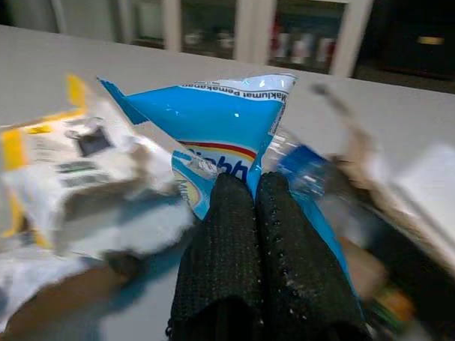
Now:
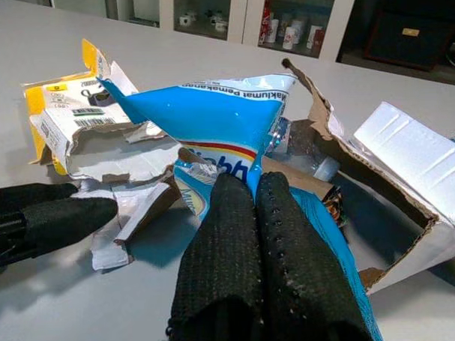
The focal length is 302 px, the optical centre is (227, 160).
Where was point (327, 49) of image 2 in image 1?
[338, 62]
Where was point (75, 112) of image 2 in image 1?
[61, 167]
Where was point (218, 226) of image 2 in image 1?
on the gripper
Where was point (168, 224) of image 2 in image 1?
hidden
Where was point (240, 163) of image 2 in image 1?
moved
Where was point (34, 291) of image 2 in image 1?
out of view
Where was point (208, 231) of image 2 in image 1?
on the gripper
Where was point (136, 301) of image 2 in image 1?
out of view
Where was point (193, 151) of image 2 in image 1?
on the gripper
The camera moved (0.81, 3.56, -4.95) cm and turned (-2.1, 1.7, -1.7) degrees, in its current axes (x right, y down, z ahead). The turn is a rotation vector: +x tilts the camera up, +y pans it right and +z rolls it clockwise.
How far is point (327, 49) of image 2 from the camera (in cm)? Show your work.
Same point in image 1: (338, 62)
Lens distortion: small
With the camera's turn undone = (338, 62) rotated by (2.1, -1.7, 1.7) degrees = (332, 54)
Disparity in x = 332 - 327 = 5 px, too small to triangulate
Depth ≈ 115.3 cm
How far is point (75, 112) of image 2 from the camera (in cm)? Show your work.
Same point in image 1: (61, 167)
Lens distortion: small
With the camera's turn undone = (61, 167) rotated by (2.1, -1.7, 1.7) degrees = (49, 151)
Disparity in y = 151 - 112 = 39 px
Pixels from centre = 151 - 160 = -9 px
Depth = (focal length × move down - pixels from centre × move ahead) / disparity = (302 × 3.56 - (-9) × (-4.95)) / 39 = (1075.12 - 44.55) / 39 = 1030.57 / 39 = 26.4 cm
